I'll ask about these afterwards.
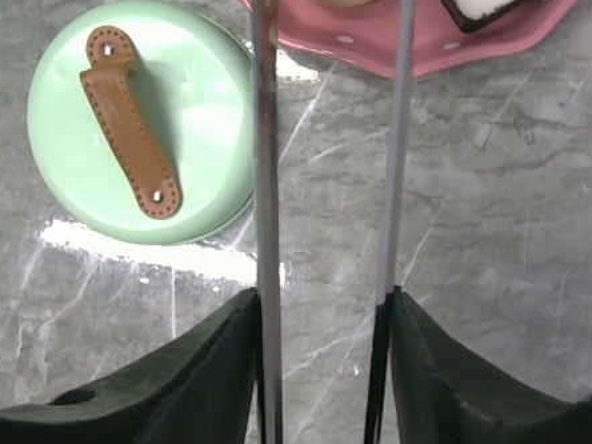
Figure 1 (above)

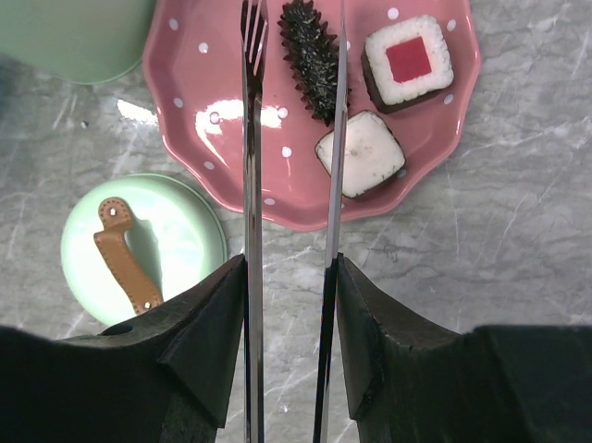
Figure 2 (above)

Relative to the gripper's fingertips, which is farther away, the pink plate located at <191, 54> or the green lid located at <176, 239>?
the pink plate
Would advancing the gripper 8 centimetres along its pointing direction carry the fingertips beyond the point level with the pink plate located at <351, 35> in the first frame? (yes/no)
no
